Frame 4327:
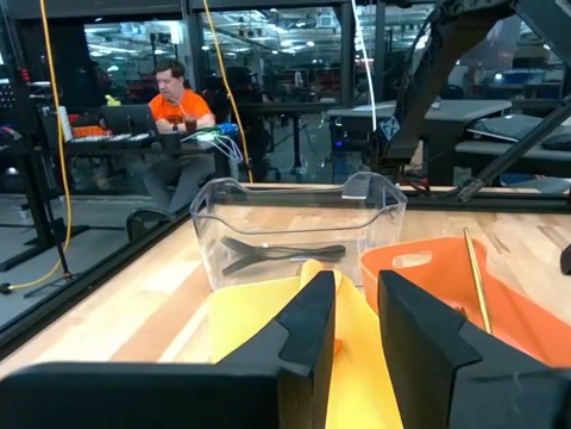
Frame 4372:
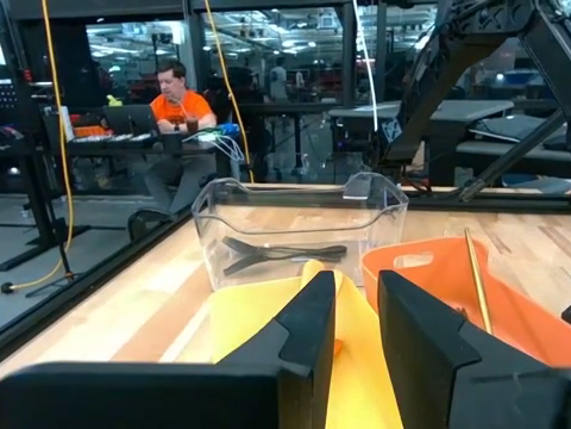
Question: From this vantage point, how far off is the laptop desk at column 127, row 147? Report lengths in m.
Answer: 2.18

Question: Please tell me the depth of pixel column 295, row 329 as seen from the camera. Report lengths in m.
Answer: 0.07

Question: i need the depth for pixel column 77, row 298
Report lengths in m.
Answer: 0.47

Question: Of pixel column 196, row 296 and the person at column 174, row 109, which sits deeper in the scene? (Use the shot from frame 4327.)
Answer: person at column 174, row 109

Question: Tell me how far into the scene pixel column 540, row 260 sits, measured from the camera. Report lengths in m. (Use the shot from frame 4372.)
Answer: 0.50

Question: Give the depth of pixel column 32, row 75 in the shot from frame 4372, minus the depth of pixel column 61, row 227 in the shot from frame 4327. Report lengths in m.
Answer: -0.73

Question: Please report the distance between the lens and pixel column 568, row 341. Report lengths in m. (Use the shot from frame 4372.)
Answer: 0.29

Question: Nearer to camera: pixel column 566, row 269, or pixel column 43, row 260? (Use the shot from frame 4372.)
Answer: pixel column 566, row 269

